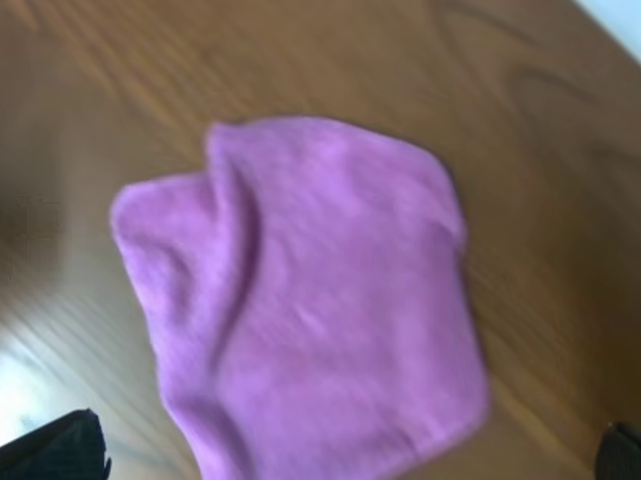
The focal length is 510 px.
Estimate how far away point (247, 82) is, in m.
0.40
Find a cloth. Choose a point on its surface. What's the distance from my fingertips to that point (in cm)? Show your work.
Where the fingertips would meet: pixel (346, 460), depth ≈ 9.5 cm
Cloth: pixel (294, 245), depth ≈ 39.6 cm
Forward = object depth − fingertip depth = 39.6 − 9.5 = 30.1 cm
Right of the fingertips ≈ -4.1 cm
Down from the fingertips ≈ -5.5 cm
Distance = √(forward² + right² + down²) = √(30.1² + (-4.1)² + (-5.5)²) = 30.9 cm
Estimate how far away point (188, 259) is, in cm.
37.3
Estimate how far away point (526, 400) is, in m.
0.43
